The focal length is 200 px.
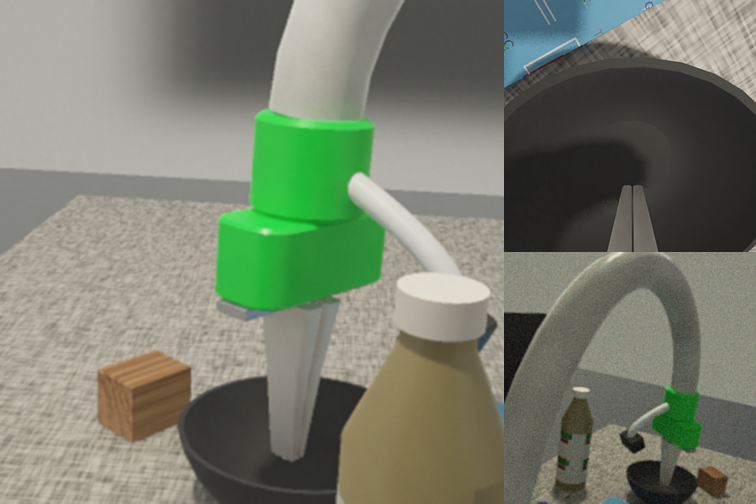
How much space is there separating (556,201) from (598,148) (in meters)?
0.04

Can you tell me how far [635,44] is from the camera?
4.21 inches

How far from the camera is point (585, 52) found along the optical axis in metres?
0.11

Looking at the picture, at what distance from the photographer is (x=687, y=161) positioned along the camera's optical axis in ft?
0.43

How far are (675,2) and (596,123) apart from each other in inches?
2.98

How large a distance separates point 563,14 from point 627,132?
2.73 inches

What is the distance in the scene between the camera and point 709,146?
11.7 cm

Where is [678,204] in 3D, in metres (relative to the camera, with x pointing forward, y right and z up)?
(0.139, 0.033, -0.055)

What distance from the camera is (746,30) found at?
0.347 ft

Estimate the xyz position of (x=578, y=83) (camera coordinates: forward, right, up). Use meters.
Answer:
(0.079, -0.020, 0.017)

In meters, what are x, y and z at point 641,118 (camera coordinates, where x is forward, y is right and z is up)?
(0.120, 0.007, 0.004)

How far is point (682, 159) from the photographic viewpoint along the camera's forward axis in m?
0.13

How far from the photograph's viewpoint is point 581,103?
0.335 ft

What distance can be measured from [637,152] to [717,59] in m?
0.07

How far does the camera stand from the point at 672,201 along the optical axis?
14.1 cm

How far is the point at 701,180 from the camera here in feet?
0.42
